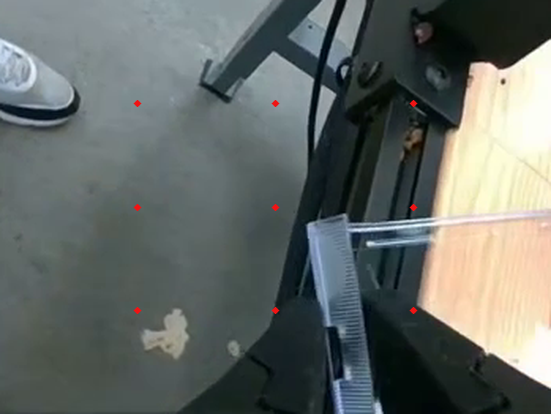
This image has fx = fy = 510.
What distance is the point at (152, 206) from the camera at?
Approx. 745 mm.
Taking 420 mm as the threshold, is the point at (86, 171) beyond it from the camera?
Yes.
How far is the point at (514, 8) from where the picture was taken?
Approx. 125 mm.
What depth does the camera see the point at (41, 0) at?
Approx. 751 mm.
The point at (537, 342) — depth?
Approx. 151 mm.
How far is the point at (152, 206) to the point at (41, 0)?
Approx. 335 mm.
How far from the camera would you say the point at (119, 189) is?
Approx. 730 mm.
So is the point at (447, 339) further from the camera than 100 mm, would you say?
No.
